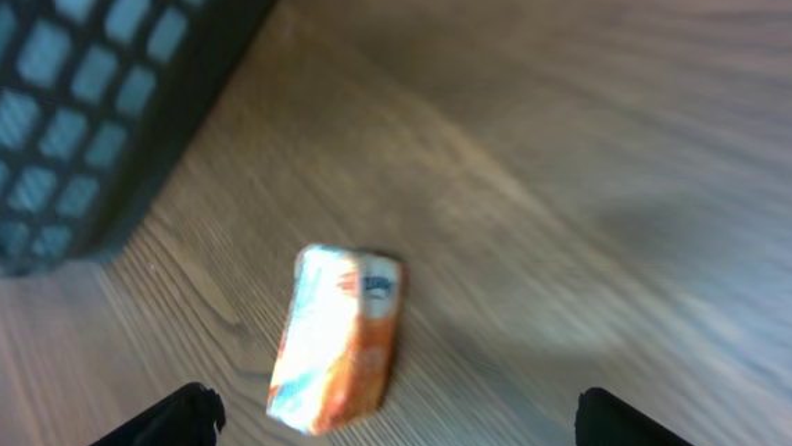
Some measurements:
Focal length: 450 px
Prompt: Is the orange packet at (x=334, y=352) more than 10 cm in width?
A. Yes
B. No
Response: B

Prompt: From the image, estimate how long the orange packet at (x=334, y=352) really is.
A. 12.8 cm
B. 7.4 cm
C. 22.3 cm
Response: B

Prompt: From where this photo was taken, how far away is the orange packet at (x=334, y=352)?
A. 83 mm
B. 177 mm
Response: B

